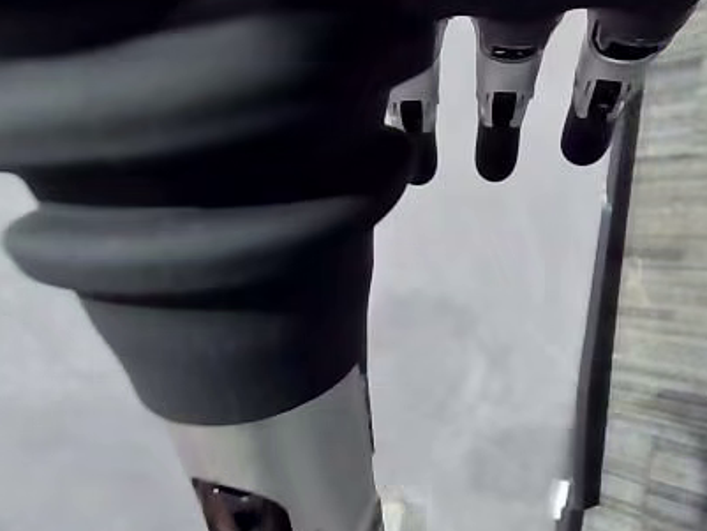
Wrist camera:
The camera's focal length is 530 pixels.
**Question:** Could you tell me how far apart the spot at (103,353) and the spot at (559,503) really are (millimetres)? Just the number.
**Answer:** 514

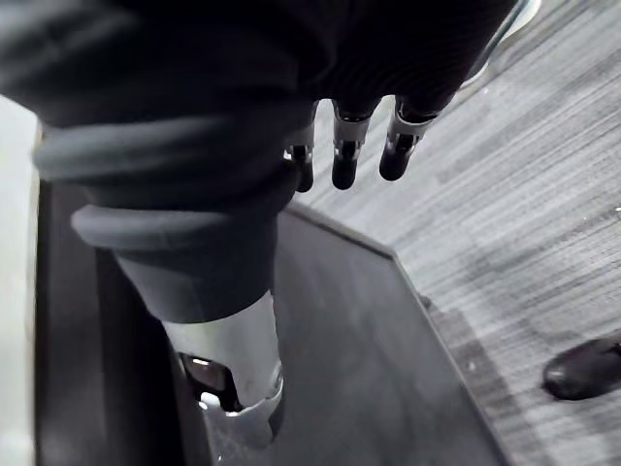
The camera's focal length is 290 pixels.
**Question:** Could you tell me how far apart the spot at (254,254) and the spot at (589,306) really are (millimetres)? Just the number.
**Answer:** 629

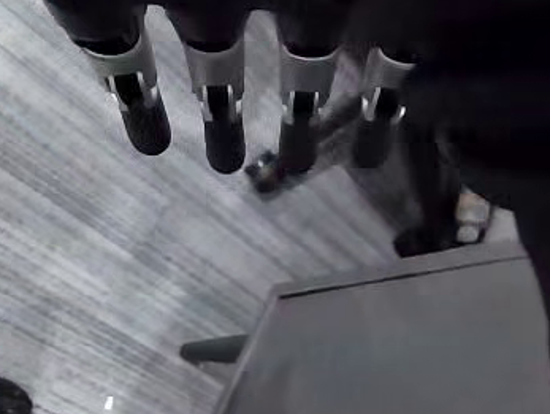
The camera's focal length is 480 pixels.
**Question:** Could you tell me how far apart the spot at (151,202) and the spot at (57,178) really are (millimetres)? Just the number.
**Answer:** 114

